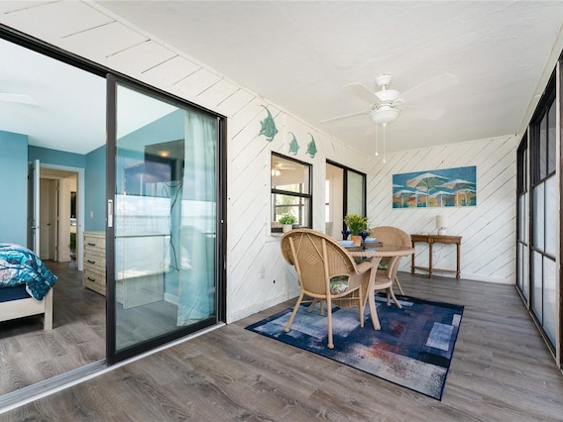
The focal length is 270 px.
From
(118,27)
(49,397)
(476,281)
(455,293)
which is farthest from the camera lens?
(476,281)

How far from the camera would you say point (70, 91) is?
10.4 feet

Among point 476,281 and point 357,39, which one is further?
point 476,281

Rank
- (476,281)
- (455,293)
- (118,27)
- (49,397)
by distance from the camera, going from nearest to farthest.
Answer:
(49,397) < (118,27) < (455,293) < (476,281)

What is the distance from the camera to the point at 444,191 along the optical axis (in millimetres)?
5194

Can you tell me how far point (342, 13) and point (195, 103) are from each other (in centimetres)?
147

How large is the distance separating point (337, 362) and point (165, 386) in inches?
48.0

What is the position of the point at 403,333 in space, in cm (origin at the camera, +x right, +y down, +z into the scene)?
(117, 117, 254)

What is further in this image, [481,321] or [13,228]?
[13,228]

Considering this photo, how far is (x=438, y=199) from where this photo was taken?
5.25m

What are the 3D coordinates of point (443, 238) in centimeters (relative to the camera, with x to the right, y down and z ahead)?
(299, 50, 488)

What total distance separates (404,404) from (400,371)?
0.35m

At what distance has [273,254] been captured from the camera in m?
3.50

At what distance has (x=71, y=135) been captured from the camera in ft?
15.6

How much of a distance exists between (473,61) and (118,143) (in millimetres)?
3173

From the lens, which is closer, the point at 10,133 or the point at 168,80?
the point at 168,80

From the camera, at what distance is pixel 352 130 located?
14.5ft

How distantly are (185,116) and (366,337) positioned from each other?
2689mm

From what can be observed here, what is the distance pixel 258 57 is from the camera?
250 centimetres

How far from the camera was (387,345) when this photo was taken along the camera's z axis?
91.0 inches

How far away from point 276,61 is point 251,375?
2.65m

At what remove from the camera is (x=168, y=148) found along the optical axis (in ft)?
8.17

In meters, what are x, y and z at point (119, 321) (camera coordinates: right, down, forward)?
(-1.24, 0.85, 2.12)
